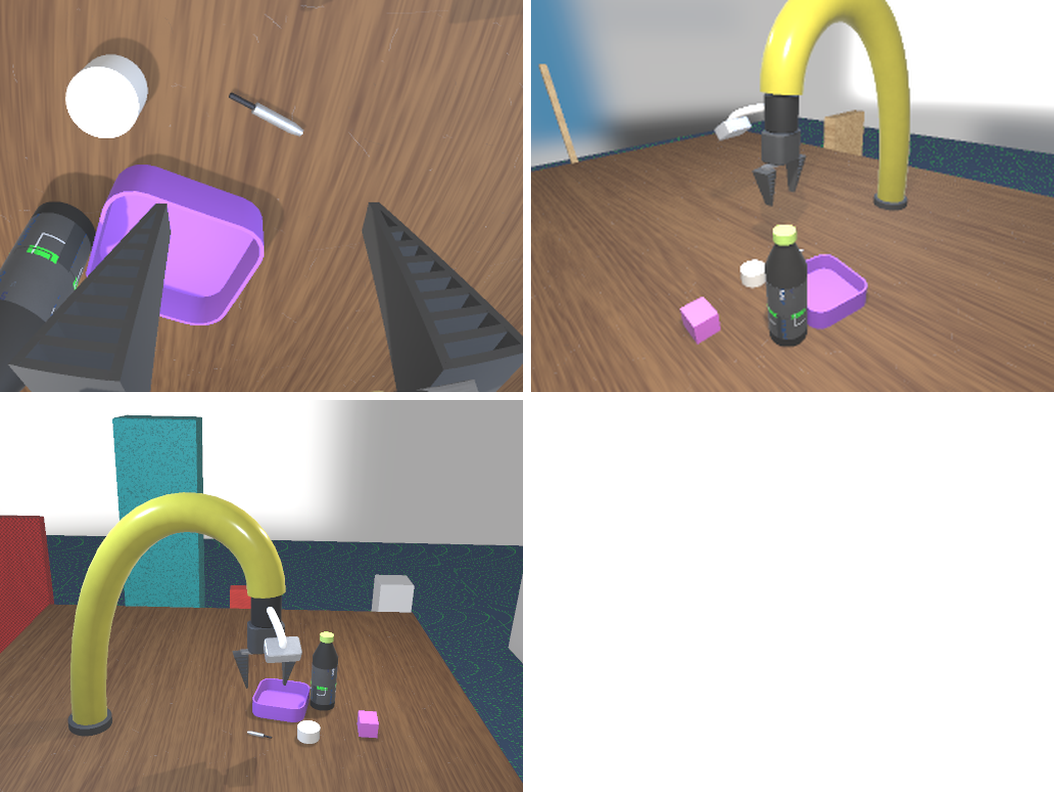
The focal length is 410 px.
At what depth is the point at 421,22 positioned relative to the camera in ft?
0.747

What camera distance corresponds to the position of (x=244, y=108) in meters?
0.259

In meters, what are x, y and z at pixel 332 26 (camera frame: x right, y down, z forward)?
(0.044, -0.101, 0.229)

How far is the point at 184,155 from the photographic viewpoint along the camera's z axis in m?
0.277

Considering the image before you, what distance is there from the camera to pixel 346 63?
0.243 m

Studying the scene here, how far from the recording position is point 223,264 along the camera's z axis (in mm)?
336

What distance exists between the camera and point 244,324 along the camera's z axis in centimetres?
39.1

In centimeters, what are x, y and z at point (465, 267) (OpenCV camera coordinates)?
(19.7, 7.2, 36.0)

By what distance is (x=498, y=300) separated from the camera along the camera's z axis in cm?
40.0

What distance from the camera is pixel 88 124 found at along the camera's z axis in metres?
0.232

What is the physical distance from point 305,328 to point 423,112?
0.794 feet

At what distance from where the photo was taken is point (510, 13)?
0.730 ft

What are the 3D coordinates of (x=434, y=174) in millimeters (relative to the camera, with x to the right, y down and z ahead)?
(133, -15, 295)
